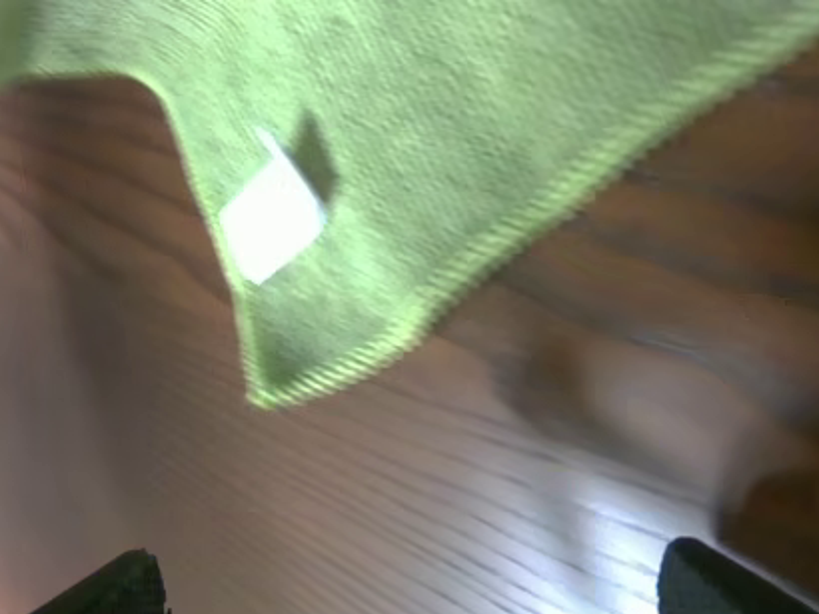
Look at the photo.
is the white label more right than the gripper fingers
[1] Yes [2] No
2

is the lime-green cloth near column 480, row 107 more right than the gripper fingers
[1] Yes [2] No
1

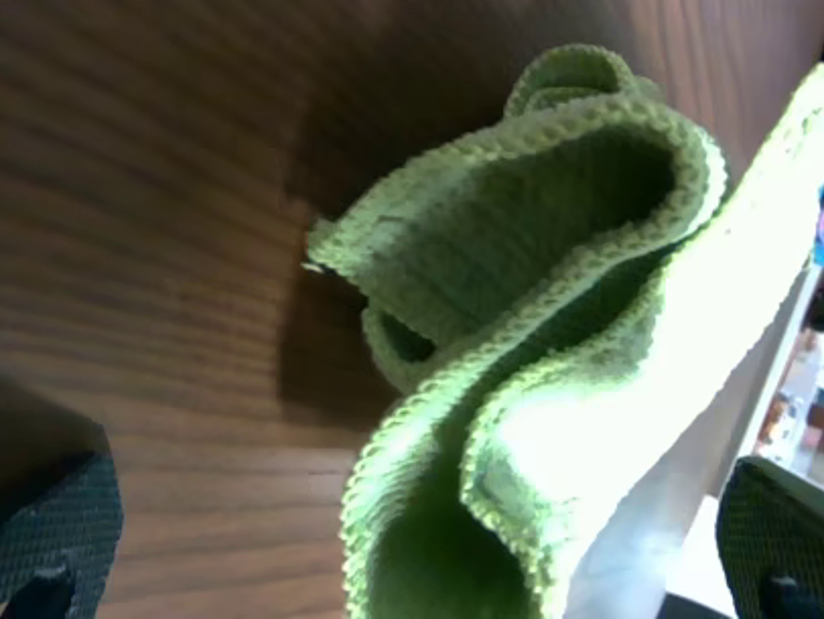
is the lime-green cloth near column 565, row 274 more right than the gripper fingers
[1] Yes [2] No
1

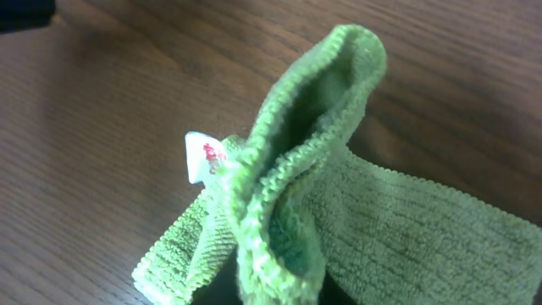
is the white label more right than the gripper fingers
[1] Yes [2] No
2

